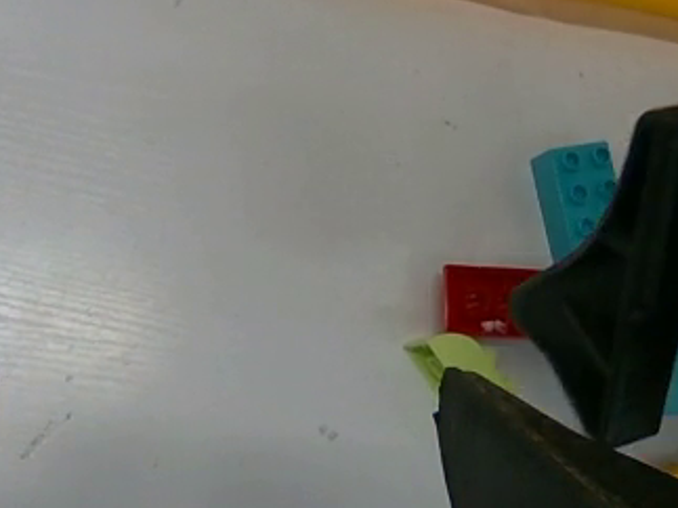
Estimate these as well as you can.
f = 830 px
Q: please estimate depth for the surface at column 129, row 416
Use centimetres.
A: 34.8 centimetres
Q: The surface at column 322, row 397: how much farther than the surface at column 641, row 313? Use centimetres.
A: 14.7 centimetres
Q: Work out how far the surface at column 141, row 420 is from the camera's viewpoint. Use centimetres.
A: 34.9 centimetres
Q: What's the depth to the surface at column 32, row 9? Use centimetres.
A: 36.6 centimetres
